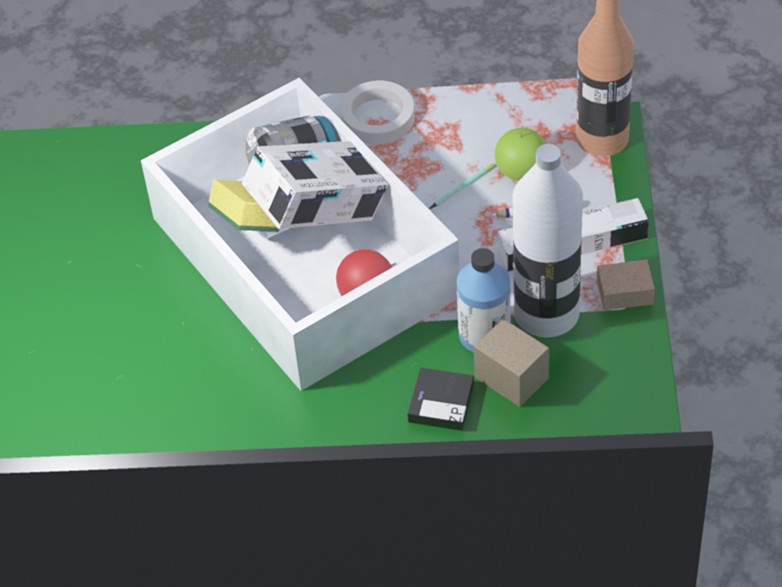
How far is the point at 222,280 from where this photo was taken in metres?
2.685

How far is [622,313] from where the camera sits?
8.790 ft

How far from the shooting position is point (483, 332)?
2.612 metres

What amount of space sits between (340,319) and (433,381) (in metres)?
0.147

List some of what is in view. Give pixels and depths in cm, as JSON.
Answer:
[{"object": "bottle", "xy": [482, 297], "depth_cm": 256.1}, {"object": "box", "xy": [625, 284], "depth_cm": 266.7}]

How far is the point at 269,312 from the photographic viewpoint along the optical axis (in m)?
2.570

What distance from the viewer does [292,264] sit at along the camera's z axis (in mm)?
2760

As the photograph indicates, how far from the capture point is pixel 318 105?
2787 mm

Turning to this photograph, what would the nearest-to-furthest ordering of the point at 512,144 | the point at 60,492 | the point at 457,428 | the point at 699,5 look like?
1. the point at 60,492
2. the point at 457,428
3. the point at 512,144
4. the point at 699,5

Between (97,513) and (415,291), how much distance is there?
52.2 cm

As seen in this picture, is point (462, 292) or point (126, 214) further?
point (126, 214)

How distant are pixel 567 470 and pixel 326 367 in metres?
0.419

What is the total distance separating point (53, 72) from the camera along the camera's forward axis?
4002 millimetres

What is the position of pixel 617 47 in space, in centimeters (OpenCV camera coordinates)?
(30.7, -33.3, 270.9)

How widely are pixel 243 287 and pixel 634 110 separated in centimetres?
67.7

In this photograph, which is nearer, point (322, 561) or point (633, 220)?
point (322, 561)

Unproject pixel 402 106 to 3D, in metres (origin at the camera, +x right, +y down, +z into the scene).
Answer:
(0.017, -0.274, 2.927)

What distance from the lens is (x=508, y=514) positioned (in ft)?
7.933
